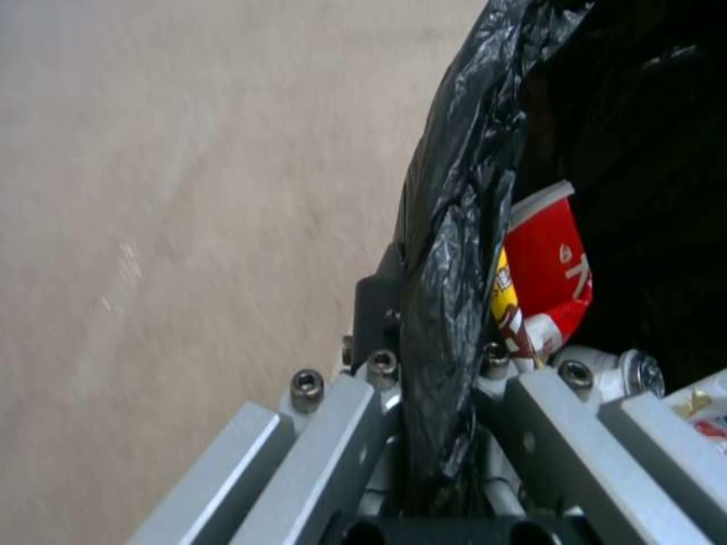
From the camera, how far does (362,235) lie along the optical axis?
0.56 metres

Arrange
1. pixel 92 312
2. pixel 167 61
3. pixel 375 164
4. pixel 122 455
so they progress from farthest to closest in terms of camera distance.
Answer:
pixel 167 61, pixel 375 164, pixel 92 312, pixel 122 455

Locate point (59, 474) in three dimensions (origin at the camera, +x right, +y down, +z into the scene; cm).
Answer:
(-33.8, 16.6, 40.8)

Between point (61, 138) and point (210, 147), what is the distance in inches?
11.99

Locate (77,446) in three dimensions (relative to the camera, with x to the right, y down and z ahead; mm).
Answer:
(-329, 148, 422)

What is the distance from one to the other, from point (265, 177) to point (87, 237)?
28.8cm

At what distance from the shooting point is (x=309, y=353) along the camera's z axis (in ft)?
1.54

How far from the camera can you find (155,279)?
0.54 metres

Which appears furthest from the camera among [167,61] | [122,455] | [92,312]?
[167,61]

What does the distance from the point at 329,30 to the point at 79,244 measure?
0.64 m

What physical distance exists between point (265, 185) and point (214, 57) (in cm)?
38.8

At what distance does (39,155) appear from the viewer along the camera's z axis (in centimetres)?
68.9

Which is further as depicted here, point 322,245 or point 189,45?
point 189,45

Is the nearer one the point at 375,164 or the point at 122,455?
the point at 122,455

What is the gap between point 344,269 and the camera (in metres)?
0.53

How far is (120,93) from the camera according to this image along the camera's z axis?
2.586 feet

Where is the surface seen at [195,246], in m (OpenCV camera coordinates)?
(-0.255, -0.034, 0.564)

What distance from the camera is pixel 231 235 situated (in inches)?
22.59

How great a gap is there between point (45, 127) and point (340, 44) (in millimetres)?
626

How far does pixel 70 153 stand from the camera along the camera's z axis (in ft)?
2.26

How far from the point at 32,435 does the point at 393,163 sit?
572 millimetres

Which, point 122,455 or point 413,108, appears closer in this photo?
point 122,455

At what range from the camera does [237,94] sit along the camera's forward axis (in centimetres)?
76.8
